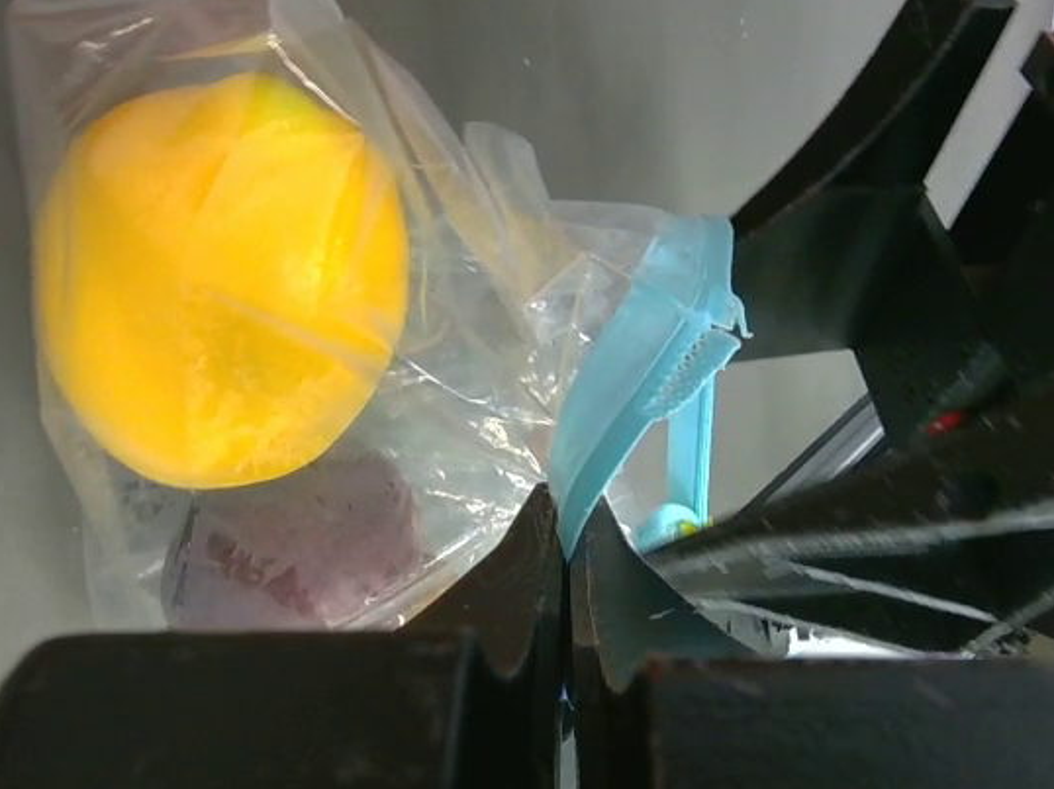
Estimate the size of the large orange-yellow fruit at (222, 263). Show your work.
Real span: about 8.3 cm
Edge pixels: (222, 81), (222, 486)
Span in the image = 486 - 81 = 405 px
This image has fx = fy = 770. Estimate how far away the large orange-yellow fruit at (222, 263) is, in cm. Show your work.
Distance = focal length * real span / span in the image = 770 * 8.3 / 405 = 15.8 cm
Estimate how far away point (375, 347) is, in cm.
17.2
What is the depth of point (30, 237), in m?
0.159
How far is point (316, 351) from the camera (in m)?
0.161
